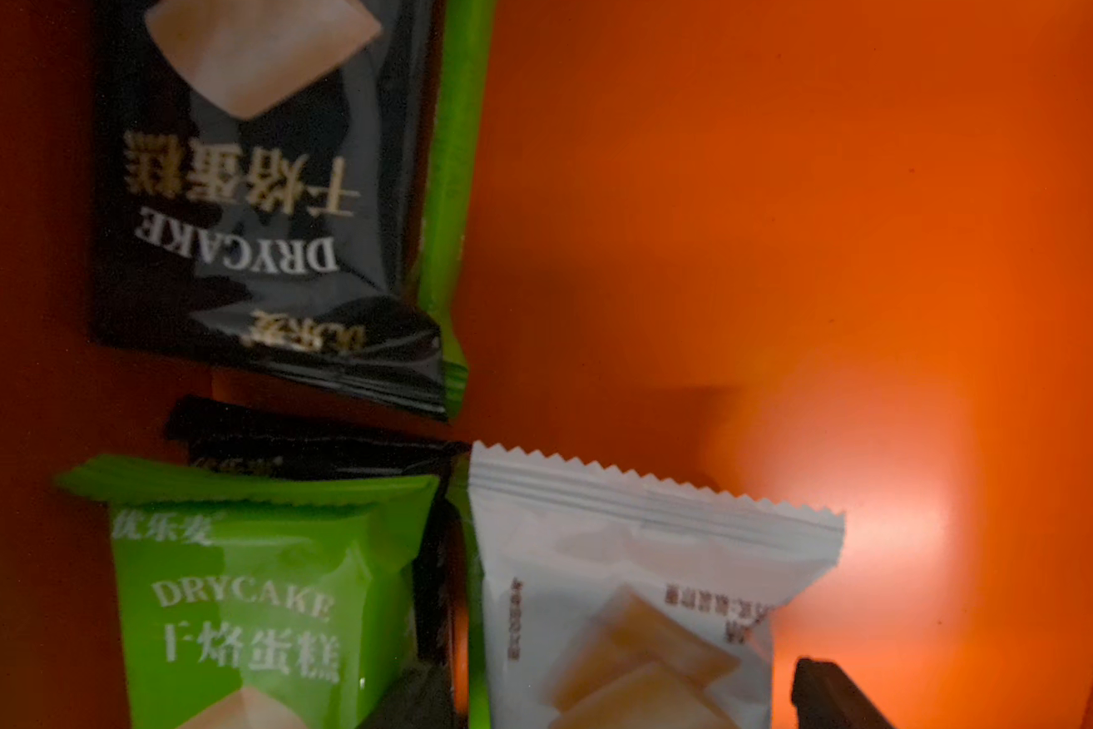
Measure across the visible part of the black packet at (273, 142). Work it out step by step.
True size ≈ 4.3 cm
Opposite edges: (94, 143), (420, 142)
Apparent size = √((420 - 94)² + (143 - 142)²) = 326 px
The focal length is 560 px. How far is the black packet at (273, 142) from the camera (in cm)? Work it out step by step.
Distance = focal length · true size / apparent size = 560 · 4.3 / 326 = 7.4 cm
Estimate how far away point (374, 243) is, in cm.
7.5
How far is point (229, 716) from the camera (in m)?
0.08
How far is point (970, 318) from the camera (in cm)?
10.4
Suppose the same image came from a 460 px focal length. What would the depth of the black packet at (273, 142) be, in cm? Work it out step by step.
Distance = focal length · true size / apparent size = 460 · 4.3 / 326 = 6.1 cm
